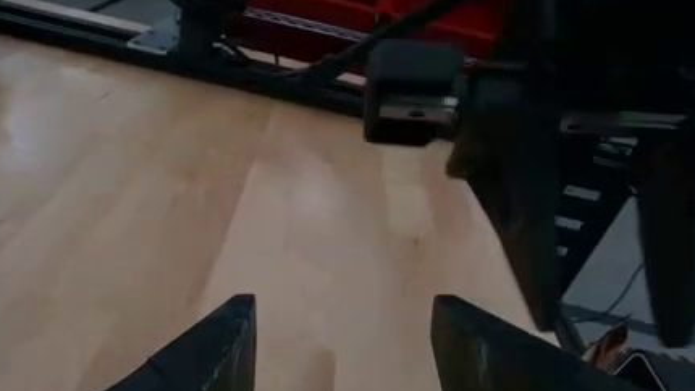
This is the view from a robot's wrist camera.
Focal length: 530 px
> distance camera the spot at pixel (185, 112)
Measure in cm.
About 55.6 cm from the camera.
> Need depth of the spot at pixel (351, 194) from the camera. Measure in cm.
The depth is 49.3 cm.
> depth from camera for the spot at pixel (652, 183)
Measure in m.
Close to 0.206 m.
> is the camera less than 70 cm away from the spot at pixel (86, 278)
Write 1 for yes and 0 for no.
1
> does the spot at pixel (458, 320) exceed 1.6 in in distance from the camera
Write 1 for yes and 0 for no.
1
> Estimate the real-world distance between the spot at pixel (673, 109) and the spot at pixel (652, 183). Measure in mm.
Straight line: 27 mm.
